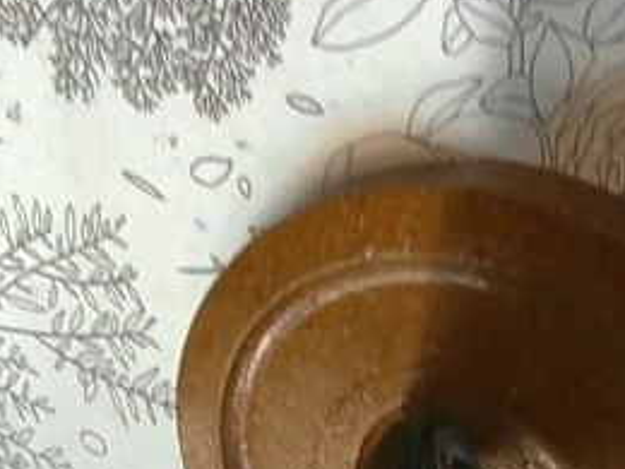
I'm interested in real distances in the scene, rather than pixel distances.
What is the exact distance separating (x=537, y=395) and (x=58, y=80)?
0.10 m

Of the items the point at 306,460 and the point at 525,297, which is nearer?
the point at 525,297

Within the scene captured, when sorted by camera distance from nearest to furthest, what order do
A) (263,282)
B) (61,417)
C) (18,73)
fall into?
1. (263,282)
2. (18,73)
3. (61,417)

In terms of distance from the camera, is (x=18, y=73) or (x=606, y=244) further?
(x=18, y=73)

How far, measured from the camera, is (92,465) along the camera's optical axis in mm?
202

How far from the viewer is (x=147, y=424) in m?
0.19

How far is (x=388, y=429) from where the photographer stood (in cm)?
14.0

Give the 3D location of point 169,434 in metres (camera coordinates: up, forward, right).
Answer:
(-0.039, 0.186, -0.028)

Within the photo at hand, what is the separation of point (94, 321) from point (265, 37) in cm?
7.1

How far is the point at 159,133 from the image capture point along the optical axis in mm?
159

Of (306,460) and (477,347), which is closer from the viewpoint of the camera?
(477,347)

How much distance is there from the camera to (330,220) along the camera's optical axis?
135 mm

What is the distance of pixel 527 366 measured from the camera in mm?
128

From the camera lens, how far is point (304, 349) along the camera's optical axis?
0.15 meters

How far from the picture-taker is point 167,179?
16.2 cm

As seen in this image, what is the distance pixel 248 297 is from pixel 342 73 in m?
0.04

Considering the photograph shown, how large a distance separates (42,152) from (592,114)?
0.325 ft

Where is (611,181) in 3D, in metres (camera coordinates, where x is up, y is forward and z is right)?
(0.007, 0.123, 0.040)

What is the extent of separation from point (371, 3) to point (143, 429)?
0.10 metres

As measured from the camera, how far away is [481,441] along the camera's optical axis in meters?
0.14

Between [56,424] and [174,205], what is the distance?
0.220ft

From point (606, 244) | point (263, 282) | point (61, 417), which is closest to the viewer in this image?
point (606, 244)

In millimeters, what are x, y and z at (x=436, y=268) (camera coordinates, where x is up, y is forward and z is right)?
(-5, 129, 17)
